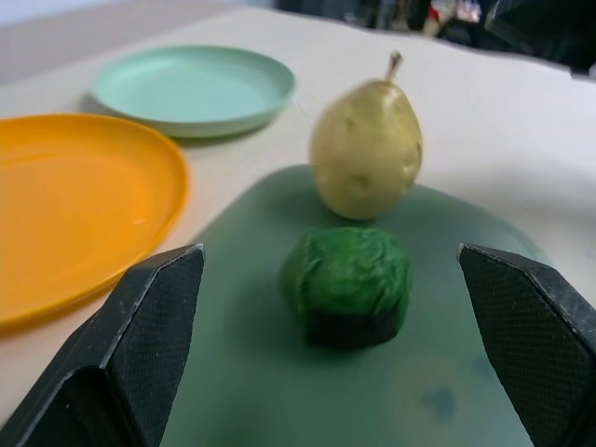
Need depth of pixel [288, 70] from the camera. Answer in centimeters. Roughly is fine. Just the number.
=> 39
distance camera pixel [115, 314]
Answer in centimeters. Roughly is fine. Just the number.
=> 6
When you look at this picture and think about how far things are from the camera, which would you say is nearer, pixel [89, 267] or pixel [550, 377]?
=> pixel [550, 377]
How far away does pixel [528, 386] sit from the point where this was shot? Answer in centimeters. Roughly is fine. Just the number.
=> 7
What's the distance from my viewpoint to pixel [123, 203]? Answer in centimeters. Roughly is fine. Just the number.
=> 25
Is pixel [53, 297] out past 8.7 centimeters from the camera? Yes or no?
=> Yes.
